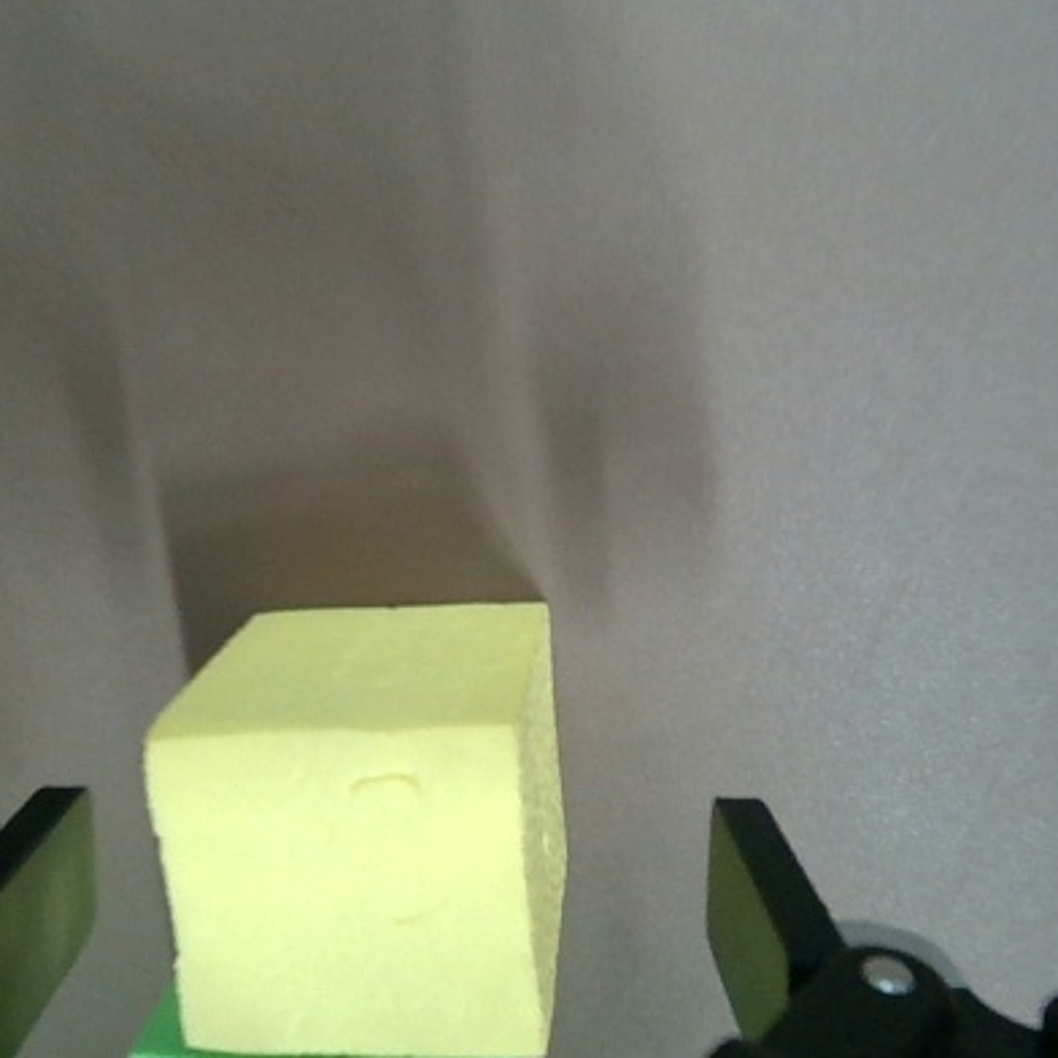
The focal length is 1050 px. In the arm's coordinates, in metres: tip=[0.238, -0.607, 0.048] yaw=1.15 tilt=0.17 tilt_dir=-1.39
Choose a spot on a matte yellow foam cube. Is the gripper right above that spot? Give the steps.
Matte yellow foam cube: pixel (357, 794)
Going straight down, the gripper lands at: (404, 849)
Error right in the image ≈ -0.005 m
Error up in the image ≈ 0.015 m
Image right, in the arm's axes = (cos(yaw), sin(yaw)) = (cos(1.15), sin(1.15)) = (0.408, 0.913)
Image up, in the arm's axes = (-sin(yaw), cos(yaw)) = (-0.913, 0.408)
Move = error right × image right + error up × image up = -0.005 × (0.408, 0.913) + 0.015 × (-0.913, 0.408) = (-0.016, 0.002) m
New position = tip + move = (0.238, -0.607) + (-0.016, 0.002) = (0.222, -0.605) m
Distance to move = √((-0.016)² + 0.002²) = 0.016 m
Lined up (within 0.02 m)? 0.016 < 0.02, so yes
